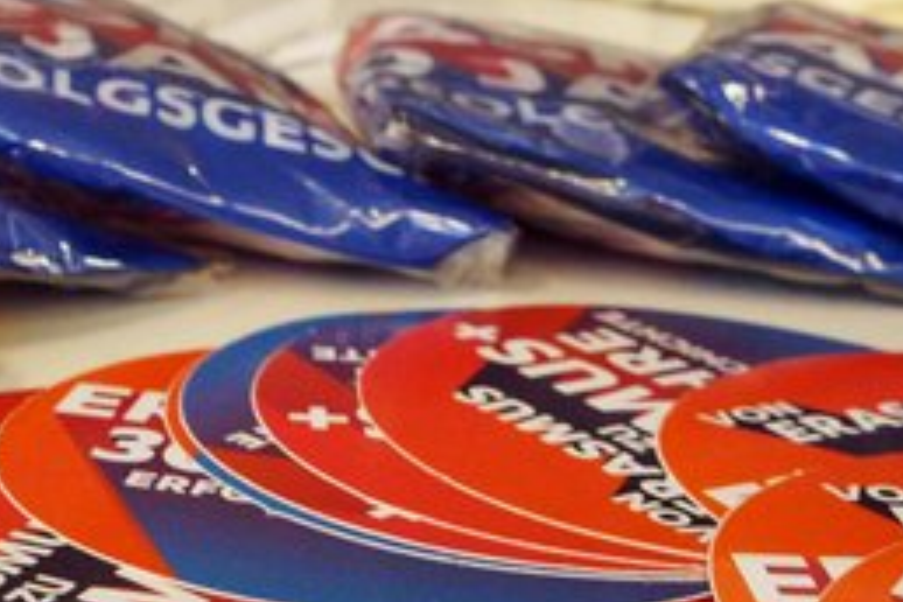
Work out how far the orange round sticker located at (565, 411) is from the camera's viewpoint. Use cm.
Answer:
44.2 cm
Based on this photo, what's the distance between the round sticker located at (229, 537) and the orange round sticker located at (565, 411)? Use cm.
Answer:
7.0 cm
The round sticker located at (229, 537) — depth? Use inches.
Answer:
15.5 in
